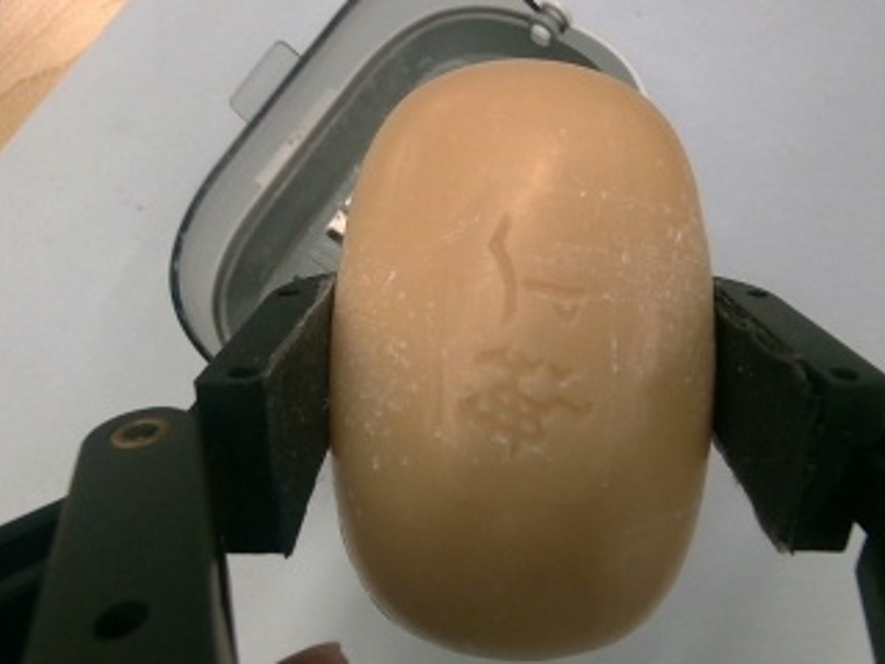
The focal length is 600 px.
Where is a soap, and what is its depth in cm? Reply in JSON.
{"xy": [524, 311], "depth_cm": 7.6}
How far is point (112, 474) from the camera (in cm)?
6.5
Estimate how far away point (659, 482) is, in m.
0.081
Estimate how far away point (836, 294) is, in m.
0.191
